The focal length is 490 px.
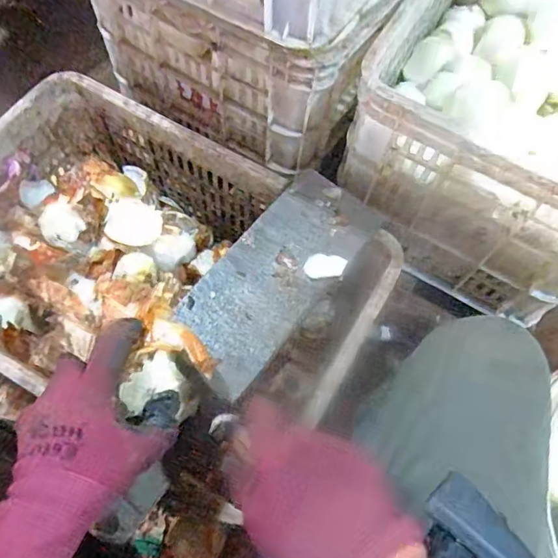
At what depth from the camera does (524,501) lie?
33.0 cm

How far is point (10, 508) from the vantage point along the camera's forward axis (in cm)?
30.0

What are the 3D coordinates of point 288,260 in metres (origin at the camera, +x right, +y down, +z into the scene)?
(0.010, -0.020, 0.526)

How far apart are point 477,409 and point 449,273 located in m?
0.342

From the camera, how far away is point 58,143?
0.702 meters

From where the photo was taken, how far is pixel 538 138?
57.7 cm

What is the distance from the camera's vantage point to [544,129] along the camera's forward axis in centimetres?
58.7

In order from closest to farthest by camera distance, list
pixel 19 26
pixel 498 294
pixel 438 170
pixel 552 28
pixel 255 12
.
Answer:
pixel 255 12 < pixel 438 170 < pixel 498 294 < pixel 552 28 < pixel 19 26

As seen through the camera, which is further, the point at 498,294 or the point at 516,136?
the point at 498,294

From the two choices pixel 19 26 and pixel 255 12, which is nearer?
pixel 255 12

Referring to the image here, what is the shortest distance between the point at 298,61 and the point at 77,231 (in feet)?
1.057

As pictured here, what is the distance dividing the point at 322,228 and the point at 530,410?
27.8cm

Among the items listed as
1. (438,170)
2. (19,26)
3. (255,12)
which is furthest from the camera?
(19,26)

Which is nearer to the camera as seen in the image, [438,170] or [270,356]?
[270,356]

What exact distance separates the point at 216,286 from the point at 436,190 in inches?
10.82

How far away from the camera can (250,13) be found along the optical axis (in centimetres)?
46.1

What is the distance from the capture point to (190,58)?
1.908ft

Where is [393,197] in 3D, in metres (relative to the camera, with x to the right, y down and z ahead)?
(0.142, -0.101, 0.601)

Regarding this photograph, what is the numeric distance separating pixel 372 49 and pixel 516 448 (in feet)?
1.276

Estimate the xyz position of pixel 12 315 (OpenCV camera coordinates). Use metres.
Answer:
(-0.335, 0.045, 0.610)

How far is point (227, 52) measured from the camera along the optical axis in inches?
21.04

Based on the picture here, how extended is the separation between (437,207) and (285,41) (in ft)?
0.850

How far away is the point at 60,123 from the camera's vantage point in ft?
2.246
